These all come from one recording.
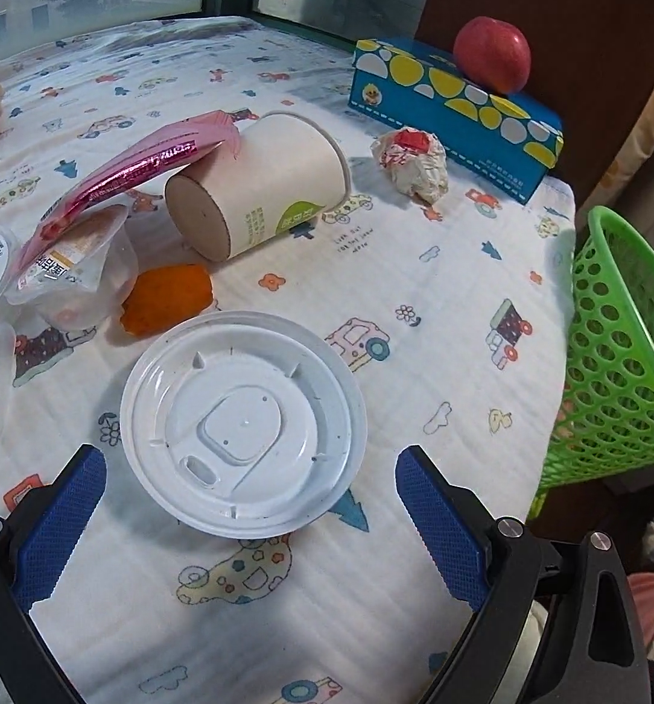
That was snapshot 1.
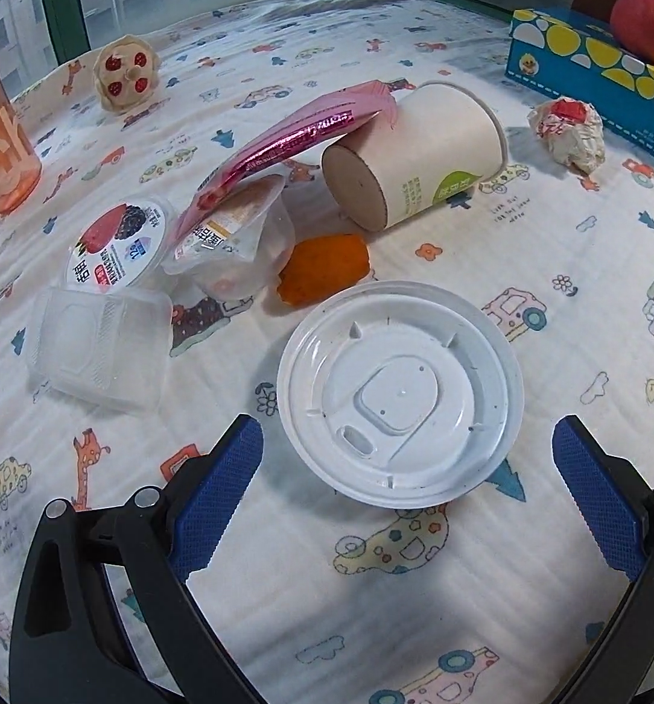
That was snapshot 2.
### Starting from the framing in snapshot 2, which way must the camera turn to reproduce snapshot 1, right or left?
right

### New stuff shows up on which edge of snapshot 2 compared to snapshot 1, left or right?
left

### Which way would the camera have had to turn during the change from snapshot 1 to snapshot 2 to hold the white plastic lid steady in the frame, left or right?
right

